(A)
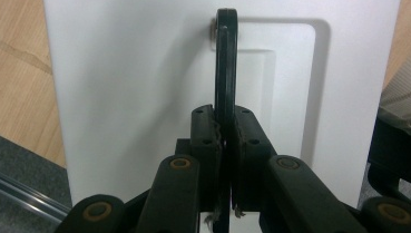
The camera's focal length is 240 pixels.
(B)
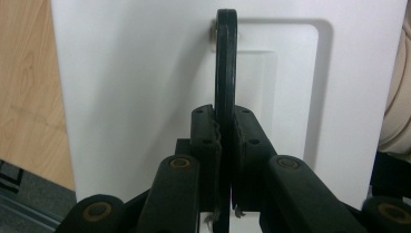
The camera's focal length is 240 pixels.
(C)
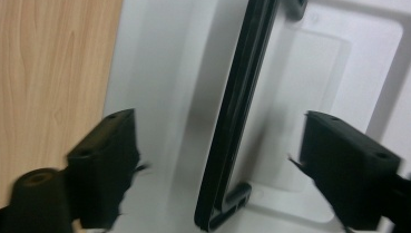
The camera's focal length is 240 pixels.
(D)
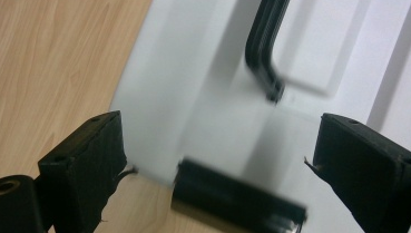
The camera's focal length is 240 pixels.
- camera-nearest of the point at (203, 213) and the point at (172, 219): the point at (203, 213)
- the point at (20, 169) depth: 29.3cm
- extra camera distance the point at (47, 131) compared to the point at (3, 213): 24.2cm
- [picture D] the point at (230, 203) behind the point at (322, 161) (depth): 3.2cm
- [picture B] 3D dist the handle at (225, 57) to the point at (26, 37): 34.2cm
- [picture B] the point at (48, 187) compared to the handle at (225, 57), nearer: the handle at (225, 57)
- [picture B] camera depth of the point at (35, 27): 30.9cm
